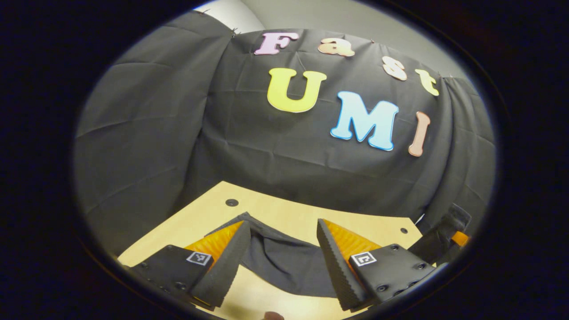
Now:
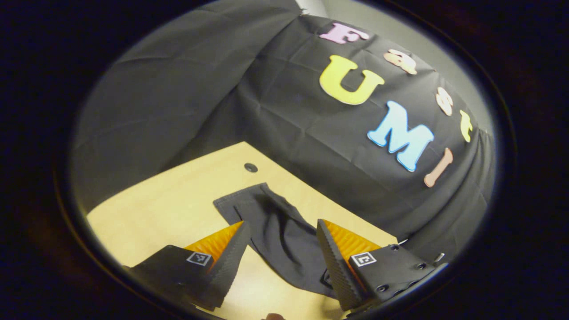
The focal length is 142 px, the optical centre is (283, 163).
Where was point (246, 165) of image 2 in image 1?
[227, 201]
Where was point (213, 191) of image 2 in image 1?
[202, 229]
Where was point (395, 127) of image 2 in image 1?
[355, 115]
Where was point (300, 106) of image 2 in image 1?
[259, 130]
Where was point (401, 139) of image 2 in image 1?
[365, 124]
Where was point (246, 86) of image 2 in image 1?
[209, 127]
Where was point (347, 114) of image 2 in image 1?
[305, 122]
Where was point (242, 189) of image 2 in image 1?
[227, 222]
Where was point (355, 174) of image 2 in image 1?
[336, 175]
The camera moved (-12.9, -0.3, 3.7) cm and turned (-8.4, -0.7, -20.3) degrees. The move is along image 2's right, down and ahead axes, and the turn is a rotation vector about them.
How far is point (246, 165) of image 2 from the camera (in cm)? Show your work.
Match in image 1: (227, 201)
Lens distortion: too large to triangulate
Depth: about 59.1 cm
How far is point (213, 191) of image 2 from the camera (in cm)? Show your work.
Match in image 1: (202, 229)
Lens distortion: too large to triangulate
Depth: about 38.8 cm
